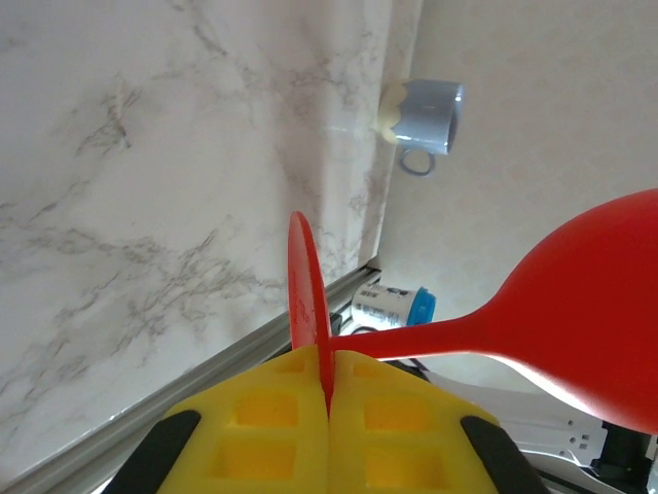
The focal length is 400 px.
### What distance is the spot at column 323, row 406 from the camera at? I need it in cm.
6.6 cm

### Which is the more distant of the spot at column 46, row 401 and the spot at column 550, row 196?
the spot at column 550, row 196

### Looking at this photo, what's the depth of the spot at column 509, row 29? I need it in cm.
60.9 cm

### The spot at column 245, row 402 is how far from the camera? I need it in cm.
7.0 cm

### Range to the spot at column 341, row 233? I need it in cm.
50.3 cm

